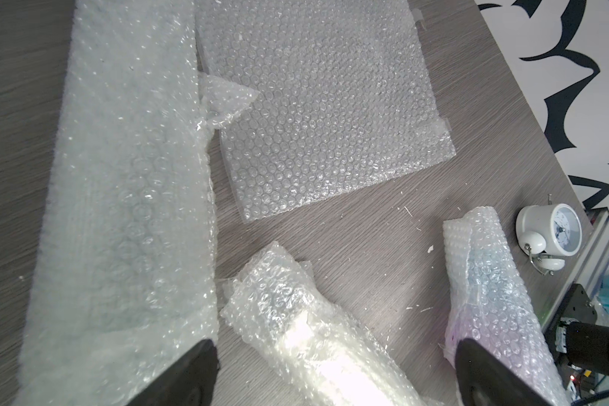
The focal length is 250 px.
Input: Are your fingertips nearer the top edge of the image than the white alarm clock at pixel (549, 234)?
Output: no
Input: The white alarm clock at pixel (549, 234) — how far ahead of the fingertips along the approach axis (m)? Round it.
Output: 0.25 m
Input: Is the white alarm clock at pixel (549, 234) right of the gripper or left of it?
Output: right
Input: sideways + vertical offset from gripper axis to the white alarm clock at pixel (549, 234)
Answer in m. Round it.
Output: 0.32 m to the right, 0.10 m down
